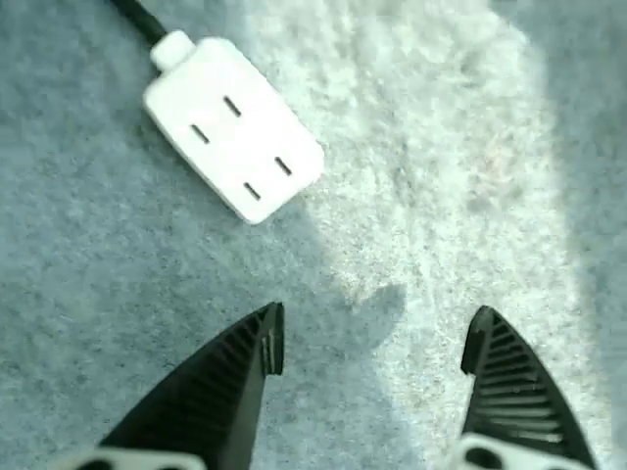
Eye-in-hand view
Input: Would you mind estimating how wide the white plug located at (212, 103) is?
Output: About 32mm.
Input: Need to know how long the white plug located at (212, 103) is before moving on.
Output: About 56mm.
Input: What's the depth of the white plug located at (212, 103) in this frame?
Output: About 121mm.
